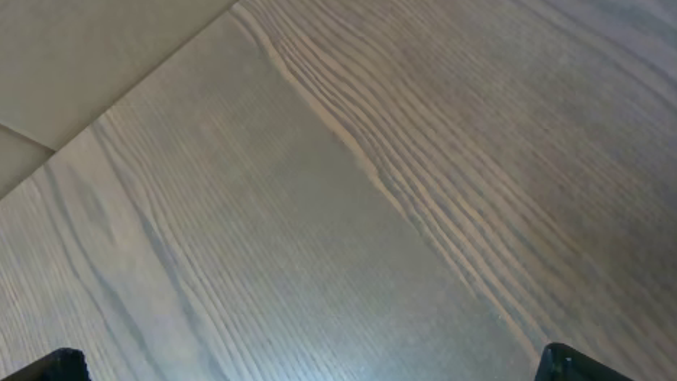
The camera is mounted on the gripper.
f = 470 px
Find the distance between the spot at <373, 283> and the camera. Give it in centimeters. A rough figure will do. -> 37 cm.
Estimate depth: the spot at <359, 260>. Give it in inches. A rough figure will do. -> 15 in.
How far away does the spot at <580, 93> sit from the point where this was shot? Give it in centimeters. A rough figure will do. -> 38 cm.
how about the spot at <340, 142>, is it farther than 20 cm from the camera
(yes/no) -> Yes.
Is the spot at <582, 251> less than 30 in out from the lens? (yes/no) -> Yes.
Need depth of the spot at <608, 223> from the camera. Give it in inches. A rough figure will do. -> 13 in.
